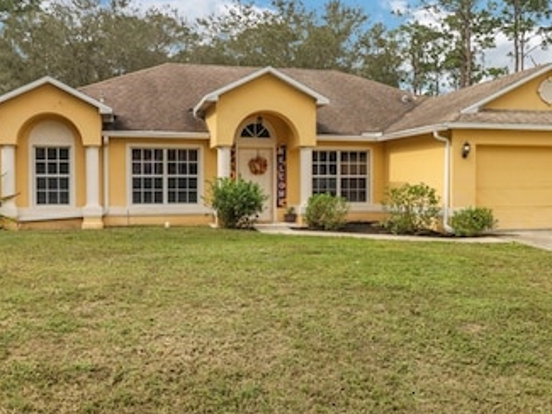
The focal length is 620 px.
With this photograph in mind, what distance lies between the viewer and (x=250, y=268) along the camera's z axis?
27.7 ft

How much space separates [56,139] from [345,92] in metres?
9.62

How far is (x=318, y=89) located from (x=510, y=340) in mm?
16076

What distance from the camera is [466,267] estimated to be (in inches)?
352

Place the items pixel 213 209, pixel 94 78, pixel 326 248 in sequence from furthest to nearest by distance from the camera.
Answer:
pixel 94 78 → pixel 213 209 → pixel 326 248

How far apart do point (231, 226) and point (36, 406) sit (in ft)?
36.1

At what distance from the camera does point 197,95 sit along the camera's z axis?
19.4 m

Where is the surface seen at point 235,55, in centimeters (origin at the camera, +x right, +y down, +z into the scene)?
(-220, -830, 3417)

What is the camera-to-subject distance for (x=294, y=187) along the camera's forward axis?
59.8 ft

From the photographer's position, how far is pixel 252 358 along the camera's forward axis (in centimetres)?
538

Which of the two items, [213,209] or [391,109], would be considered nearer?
[213,209]

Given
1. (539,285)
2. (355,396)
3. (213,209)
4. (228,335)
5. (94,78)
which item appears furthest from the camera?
(94,78)

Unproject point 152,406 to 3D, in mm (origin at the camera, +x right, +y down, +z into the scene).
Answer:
(-928, 1500, 4621)

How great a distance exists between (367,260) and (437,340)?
343 cm

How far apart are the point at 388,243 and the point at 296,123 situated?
21.2 feet

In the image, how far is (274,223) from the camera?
18.1 metres

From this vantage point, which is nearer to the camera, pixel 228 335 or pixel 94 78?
pixel 228 335

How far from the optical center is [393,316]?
21.3 feet

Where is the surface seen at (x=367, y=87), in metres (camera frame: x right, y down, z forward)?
(3.30, -4.28, 22.22)

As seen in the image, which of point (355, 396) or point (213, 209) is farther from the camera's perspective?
point (213, 209)

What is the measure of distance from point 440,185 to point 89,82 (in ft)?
75.2

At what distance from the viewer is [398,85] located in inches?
1441

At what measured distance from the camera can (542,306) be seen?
702cm
